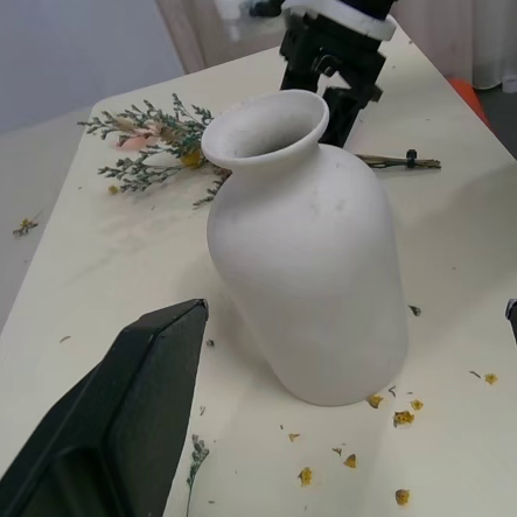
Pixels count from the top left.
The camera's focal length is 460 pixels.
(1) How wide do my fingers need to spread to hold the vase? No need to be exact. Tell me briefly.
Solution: Around 7 cm across.
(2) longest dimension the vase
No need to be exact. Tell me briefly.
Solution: It comes to about 14 cm.
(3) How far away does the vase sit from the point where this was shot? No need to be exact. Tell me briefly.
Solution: The vase sits about 16 cm away.
